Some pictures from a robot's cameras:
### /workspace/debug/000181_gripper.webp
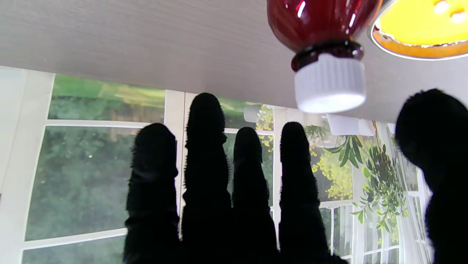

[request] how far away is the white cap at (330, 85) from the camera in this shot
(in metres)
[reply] 0.080 meters
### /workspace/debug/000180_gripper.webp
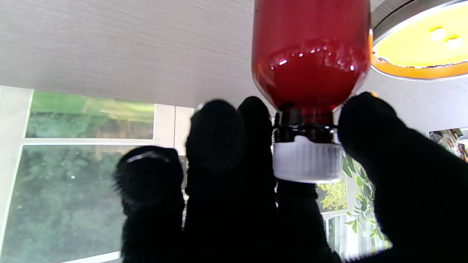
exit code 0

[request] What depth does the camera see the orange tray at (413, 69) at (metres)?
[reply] 0.276 meters
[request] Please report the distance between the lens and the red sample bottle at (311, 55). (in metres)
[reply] 0.077 meters
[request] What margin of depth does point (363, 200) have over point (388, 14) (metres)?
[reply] 0.543 meters
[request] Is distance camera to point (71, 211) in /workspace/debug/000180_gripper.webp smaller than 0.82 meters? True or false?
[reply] True
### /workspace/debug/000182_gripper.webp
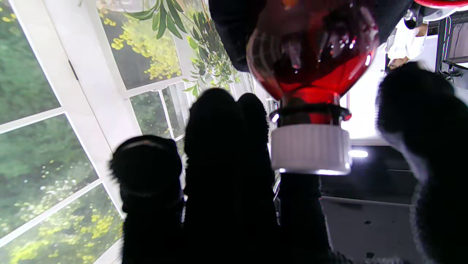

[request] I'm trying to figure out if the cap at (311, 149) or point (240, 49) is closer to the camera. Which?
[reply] The cap at (311, 149)
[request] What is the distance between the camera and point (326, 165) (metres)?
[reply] 0.072 meters
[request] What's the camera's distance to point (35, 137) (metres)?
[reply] 0.350 meters
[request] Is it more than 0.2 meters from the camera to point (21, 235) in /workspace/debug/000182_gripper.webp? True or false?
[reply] True
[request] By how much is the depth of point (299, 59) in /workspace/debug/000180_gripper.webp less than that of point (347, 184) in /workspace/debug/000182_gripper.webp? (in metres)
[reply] 2.918 meters
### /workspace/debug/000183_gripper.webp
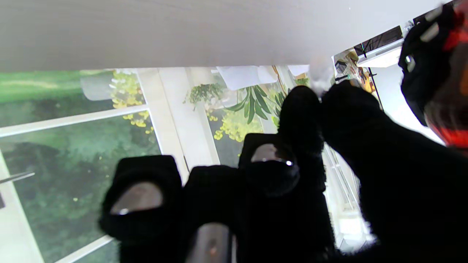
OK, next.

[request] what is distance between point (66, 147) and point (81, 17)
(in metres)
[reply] 0.204 meters
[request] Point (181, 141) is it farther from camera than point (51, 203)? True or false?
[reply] True
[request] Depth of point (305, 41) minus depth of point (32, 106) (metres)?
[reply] 0.285 meters
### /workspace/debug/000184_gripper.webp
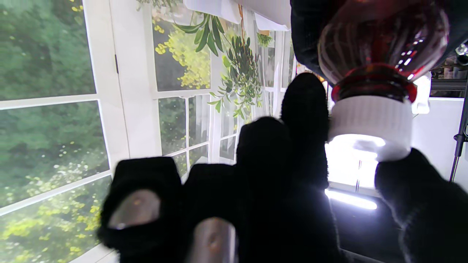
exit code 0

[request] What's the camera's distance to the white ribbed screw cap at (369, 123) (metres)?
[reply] 0.100 meters
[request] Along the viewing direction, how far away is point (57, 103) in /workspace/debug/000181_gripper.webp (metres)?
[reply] 0.371 meters
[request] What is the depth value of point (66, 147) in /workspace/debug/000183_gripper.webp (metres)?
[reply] 0.315 meters
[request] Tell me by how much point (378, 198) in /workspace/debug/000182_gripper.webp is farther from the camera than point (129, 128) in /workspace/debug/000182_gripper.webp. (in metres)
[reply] 2.254 meters
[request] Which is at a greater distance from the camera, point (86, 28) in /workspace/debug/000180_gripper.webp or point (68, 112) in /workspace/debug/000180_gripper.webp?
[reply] Point (68, 112) in /workspace/debug/000180_gripper.webp
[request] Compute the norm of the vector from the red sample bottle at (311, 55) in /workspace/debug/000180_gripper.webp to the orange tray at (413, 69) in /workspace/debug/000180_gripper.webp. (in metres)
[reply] 0.299 meters
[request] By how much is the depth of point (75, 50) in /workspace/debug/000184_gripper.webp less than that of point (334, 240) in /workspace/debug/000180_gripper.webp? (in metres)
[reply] 0.285 meters
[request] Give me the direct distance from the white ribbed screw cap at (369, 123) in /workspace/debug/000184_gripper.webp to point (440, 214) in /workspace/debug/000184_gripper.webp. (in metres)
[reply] 0.049 meters
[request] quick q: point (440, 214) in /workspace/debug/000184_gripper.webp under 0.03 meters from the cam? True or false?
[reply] False
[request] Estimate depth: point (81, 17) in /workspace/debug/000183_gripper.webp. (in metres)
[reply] 0.227 meters
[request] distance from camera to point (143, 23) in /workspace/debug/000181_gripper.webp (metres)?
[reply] 0.243 meters
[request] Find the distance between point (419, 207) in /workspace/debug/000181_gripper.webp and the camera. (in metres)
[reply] 0.887 meters
